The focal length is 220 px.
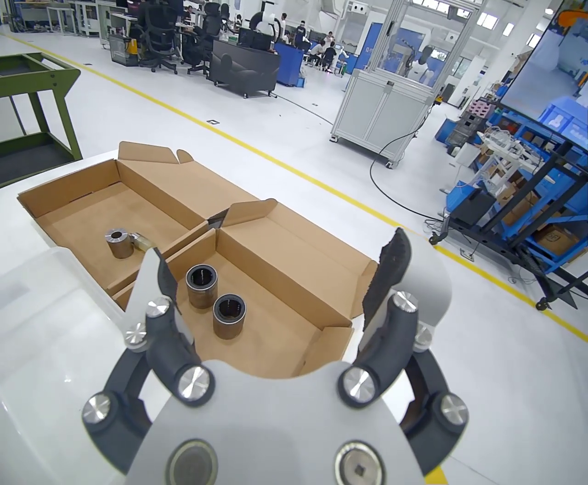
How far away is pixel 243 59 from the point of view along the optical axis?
3386 mm

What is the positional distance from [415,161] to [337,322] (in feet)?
12.530

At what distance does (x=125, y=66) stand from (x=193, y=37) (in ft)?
4.236

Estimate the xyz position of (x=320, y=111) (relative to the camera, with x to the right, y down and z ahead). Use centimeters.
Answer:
(63.9, -237.1, 422.0)

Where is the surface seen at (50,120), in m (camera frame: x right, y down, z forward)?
(-2.062, -0.985, 1.743)

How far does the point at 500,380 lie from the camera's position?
1120mm

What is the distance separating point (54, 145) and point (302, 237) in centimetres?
113.7

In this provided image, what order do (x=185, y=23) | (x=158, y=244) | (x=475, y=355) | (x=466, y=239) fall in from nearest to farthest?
(x=158, y=244) → (x=475, y=355) → (x=466, y=239) → (x=185, y=23)

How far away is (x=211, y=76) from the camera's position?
370.7 centimetres

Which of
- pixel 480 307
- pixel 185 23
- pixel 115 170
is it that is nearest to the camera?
pixel 115 170

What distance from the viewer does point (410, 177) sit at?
9.488ft

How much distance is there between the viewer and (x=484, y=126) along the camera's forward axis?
452.4 cm

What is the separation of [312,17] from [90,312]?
7293 millimetres

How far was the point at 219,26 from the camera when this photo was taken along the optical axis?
3624 mm

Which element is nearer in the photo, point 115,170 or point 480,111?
point 115,170

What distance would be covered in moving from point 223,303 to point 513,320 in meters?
2.147

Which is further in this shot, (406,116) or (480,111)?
(480,111)

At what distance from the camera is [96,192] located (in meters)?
0.525

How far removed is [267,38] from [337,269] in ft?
14.942

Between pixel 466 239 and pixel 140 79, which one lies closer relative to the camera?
pixel 466 239

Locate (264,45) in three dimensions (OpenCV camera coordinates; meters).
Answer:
(-0.390, -3.209, 3.616)

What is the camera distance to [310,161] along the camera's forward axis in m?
2.416

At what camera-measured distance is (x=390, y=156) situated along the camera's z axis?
112.33 inches
